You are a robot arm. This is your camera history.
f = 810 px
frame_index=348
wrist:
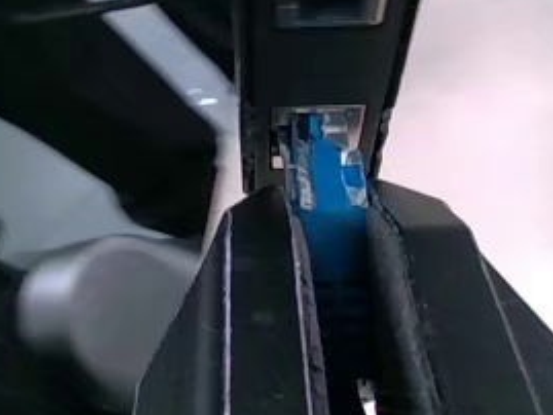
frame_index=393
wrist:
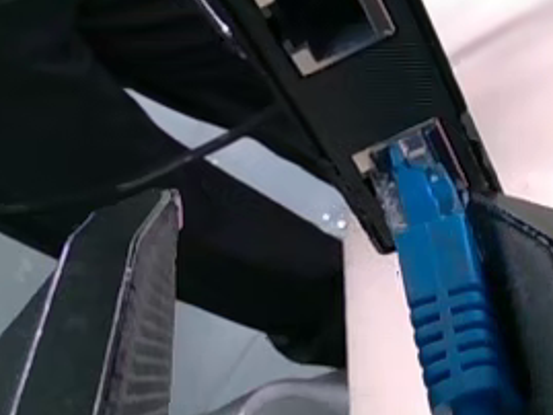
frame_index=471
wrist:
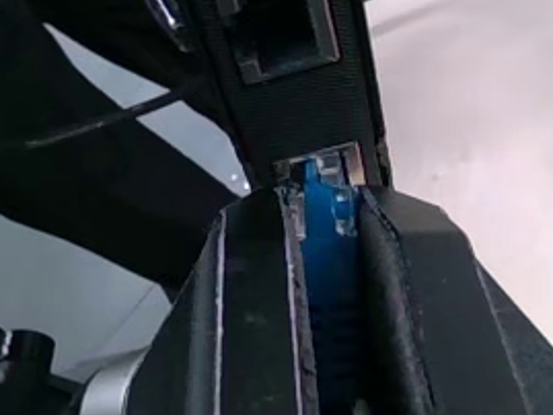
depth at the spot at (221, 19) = 9.5 cm
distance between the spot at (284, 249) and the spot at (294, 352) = 1.3 cm
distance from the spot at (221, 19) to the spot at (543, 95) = 19.0 cm
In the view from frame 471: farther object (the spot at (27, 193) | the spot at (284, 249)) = the spot at (27, 193)
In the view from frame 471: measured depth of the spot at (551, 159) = 24.6 cm
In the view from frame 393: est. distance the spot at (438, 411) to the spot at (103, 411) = 3.5 cm
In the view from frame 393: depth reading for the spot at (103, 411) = 6.3 cm
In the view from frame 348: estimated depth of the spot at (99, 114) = 85.5 cm
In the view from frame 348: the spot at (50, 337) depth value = 42.0 cm
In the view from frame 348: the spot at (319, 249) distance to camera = 8.6 cm
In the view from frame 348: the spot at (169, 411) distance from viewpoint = 6.4 cm
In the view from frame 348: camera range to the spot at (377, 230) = 8.3 cm
